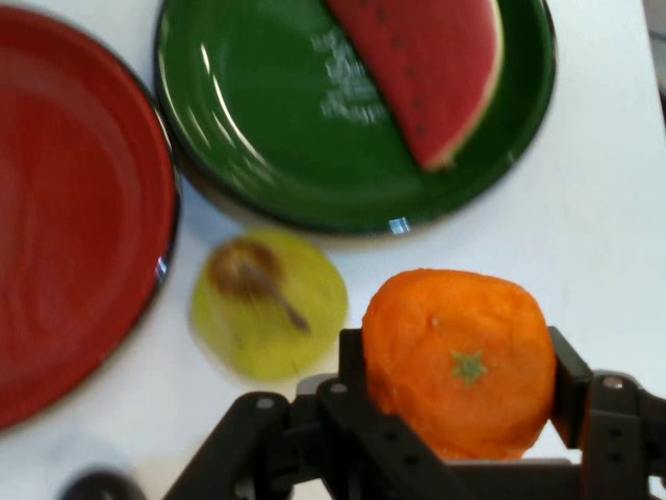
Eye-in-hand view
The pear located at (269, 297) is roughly 0.070 meters across.
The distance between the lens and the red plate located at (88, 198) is 0.350 meters.
